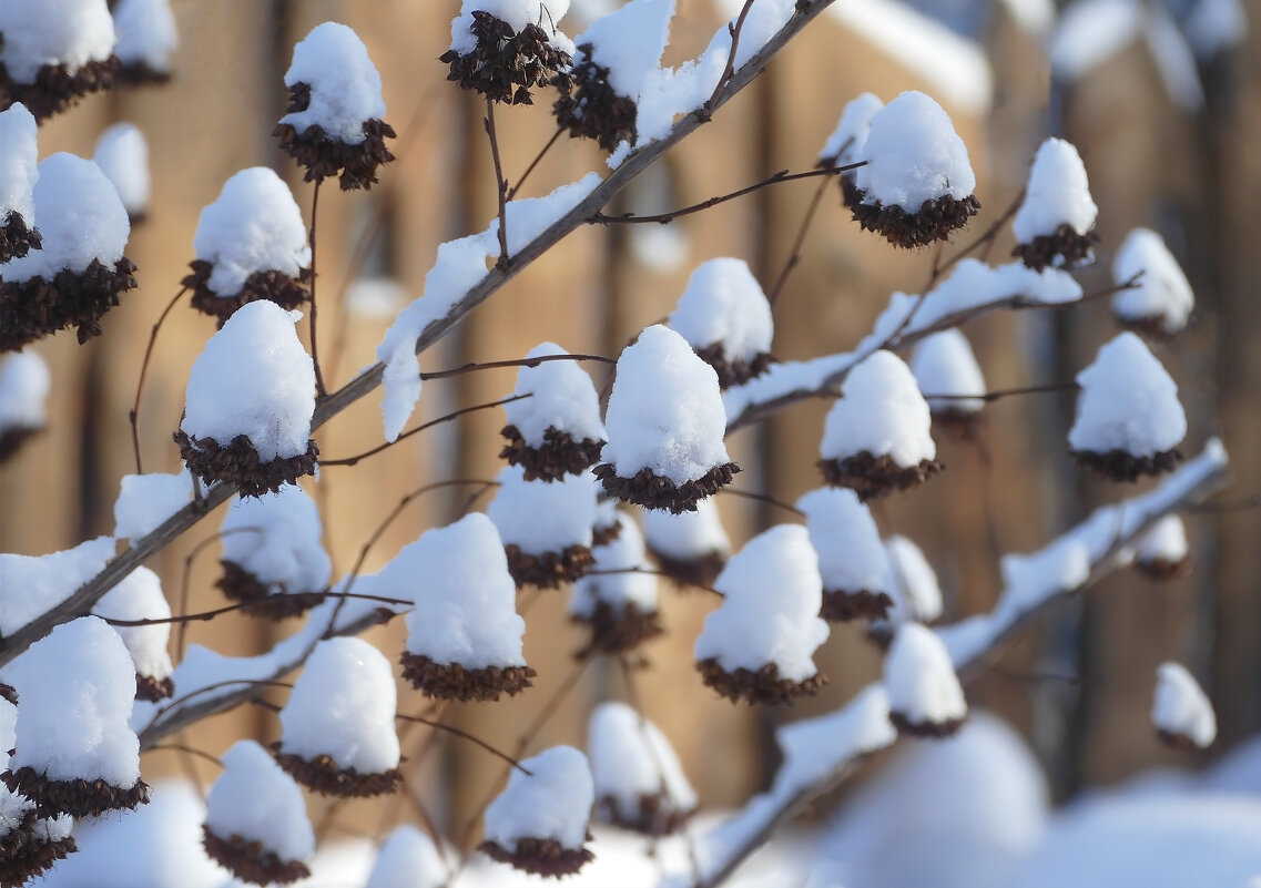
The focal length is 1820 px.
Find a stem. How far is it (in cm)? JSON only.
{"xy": [315, 348], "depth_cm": 46.3}
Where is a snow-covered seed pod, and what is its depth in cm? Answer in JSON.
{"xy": [251, 405], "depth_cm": 43.1}
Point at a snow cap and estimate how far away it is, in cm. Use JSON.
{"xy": [460, 595], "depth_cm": 48.3}
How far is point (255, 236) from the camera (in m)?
0.518
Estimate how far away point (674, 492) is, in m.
0.440
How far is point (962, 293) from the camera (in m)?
0.602
